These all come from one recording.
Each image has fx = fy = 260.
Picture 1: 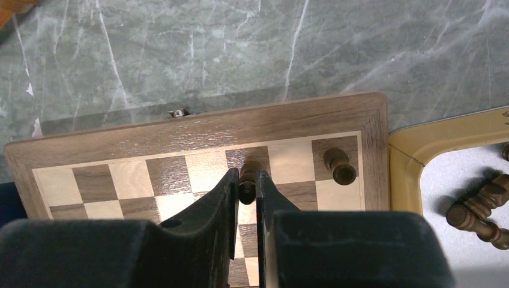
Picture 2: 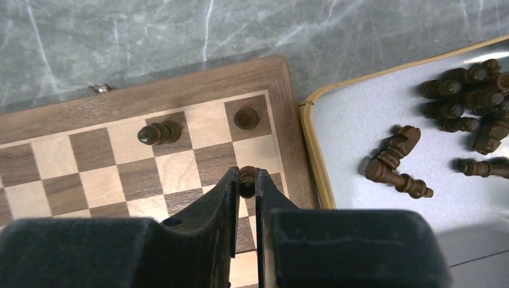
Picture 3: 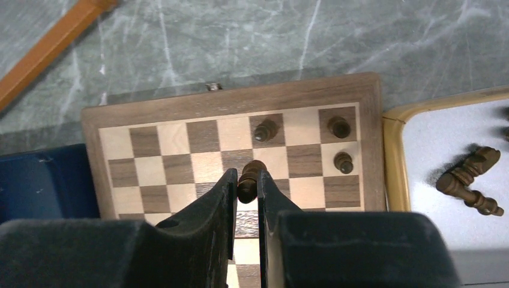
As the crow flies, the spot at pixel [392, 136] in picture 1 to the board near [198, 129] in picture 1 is 143 mm.
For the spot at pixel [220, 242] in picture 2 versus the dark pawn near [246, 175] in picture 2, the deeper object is the dark pawn near [246, 175] in picture 2.
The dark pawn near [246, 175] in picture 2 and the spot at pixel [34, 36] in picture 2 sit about 220 mm from each other.
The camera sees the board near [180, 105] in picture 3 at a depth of 245 mm.
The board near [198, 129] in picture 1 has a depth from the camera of 185 mm.
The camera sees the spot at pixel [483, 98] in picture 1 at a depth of 189 mm.
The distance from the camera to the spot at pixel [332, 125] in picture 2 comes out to 219 mm.
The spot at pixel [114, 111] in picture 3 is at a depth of 258 mm.
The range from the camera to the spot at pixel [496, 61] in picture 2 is 199 mm.
